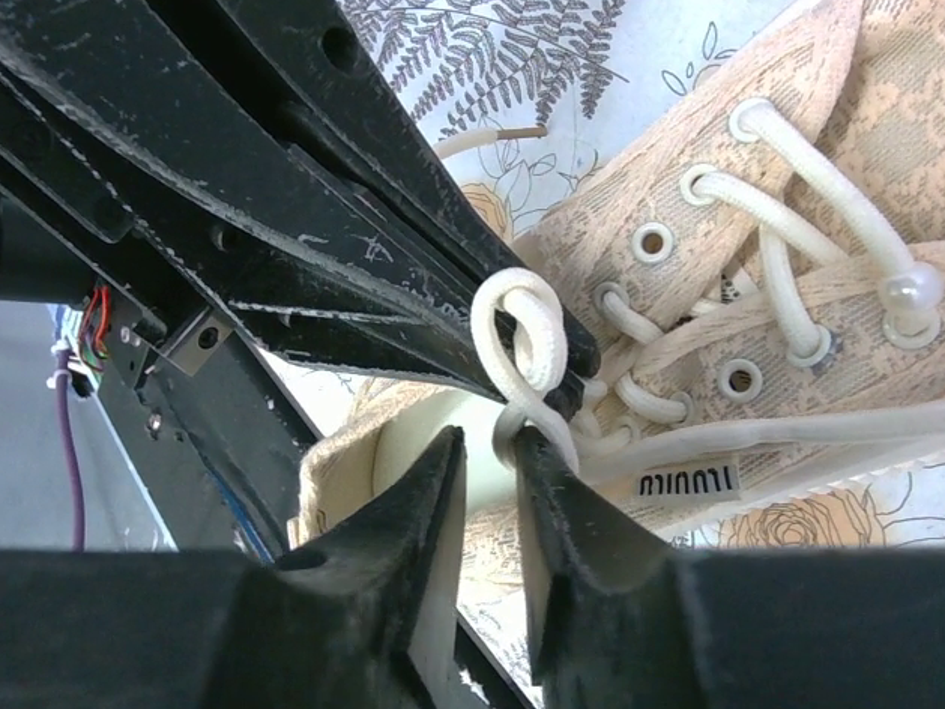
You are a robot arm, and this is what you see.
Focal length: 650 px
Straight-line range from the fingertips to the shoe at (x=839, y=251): 0.081 meters.
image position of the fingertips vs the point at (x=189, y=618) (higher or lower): Higher.
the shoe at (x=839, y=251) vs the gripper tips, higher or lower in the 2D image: Higher.
